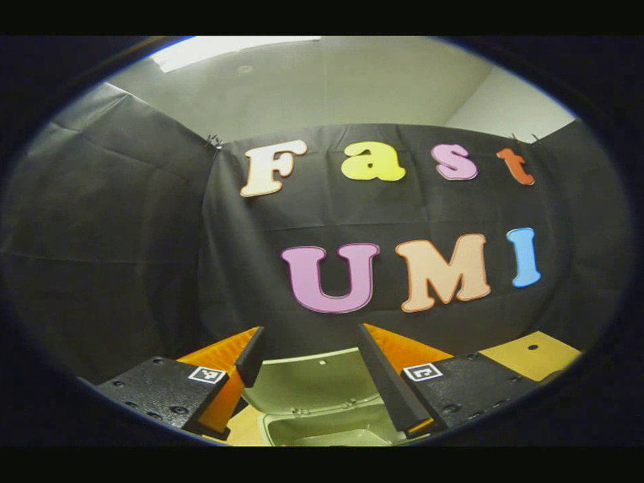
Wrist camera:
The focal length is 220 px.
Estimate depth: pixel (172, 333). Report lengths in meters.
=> 0.532 meters.
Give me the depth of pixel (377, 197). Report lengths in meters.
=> 0.679 meters.
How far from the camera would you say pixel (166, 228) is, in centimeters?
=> 57.4 centimeters.
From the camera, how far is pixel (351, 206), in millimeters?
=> 690 millimeters.
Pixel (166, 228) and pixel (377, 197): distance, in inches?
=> 28.9 inches.
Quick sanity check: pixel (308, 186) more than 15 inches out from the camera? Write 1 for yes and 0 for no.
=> 1
